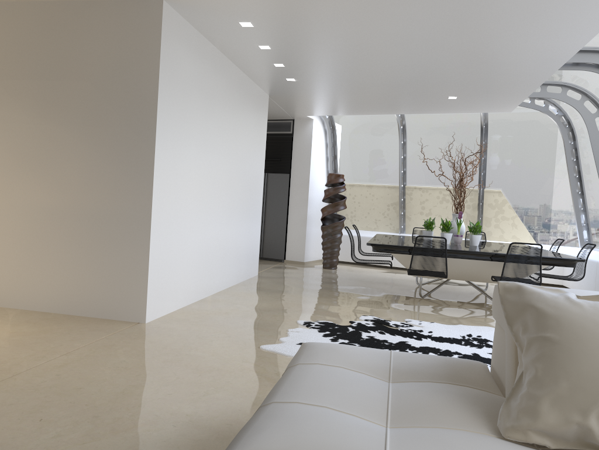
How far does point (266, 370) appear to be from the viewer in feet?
11.8

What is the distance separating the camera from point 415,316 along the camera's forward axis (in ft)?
19.1

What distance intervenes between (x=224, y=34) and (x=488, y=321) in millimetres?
4251

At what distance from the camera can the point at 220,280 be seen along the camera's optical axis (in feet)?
21.9

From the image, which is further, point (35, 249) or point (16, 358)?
point (35, 249)

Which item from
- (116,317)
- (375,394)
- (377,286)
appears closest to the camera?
(375,394)

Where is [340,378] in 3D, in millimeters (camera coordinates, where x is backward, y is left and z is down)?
(-2013, -160, 594)

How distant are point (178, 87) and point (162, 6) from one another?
74cm

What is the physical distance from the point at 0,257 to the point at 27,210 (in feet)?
1.78

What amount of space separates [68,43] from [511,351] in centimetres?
461

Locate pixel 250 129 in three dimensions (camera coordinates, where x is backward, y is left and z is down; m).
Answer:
(-7.50, 0.71, -1.38)

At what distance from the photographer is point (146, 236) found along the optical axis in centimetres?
469

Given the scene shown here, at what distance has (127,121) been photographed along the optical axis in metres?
4.70

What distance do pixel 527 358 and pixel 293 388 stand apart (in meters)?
0.80

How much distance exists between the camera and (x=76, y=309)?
4.84 m

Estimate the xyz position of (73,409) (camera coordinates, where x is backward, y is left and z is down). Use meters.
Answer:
(-2.73, 1.19, 0.97)

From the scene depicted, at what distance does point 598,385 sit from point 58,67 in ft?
16.2

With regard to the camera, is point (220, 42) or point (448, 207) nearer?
point (220, 42)

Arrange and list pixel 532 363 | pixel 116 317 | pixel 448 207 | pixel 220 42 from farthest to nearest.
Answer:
pixel 448 207
pixel 220 42
pixel 116 317
pixel 532 363

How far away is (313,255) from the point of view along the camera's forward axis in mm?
10790

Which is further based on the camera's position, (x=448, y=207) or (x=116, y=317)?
(x=448, y=207)

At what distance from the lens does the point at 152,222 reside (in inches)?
185

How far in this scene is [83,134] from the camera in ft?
15.7
